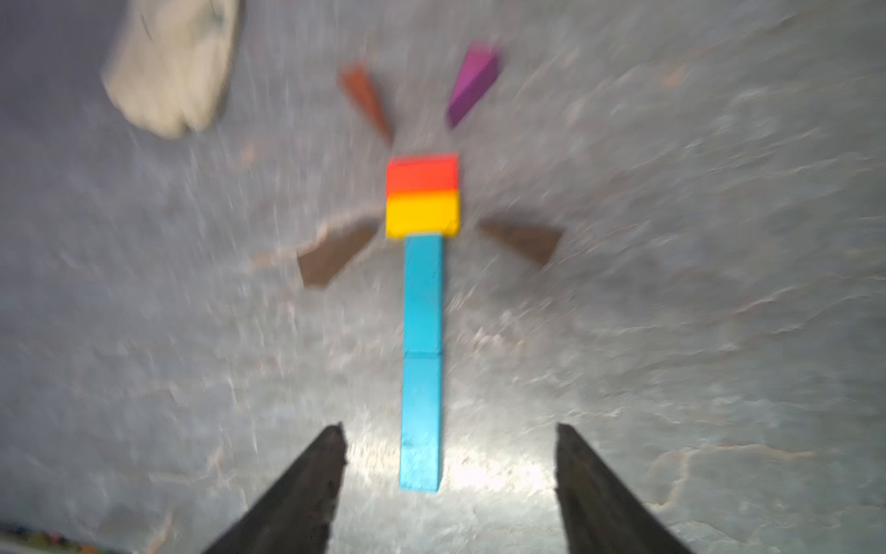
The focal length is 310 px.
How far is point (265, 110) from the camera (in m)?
0.311
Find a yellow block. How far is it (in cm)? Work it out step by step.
Position in the image: (420, 212)
Edges: (386, 215), (459, 212)
Size in the image = sqrt((459 - 386)^2 + (215 - 212)^2) = 73 px
Physical size ≈ 6.1 cm
Distance = focal length * physical size / size in the image = 310 * 6.1 / 73 = 25.9 cm
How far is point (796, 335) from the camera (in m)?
0.219
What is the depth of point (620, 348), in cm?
23.4
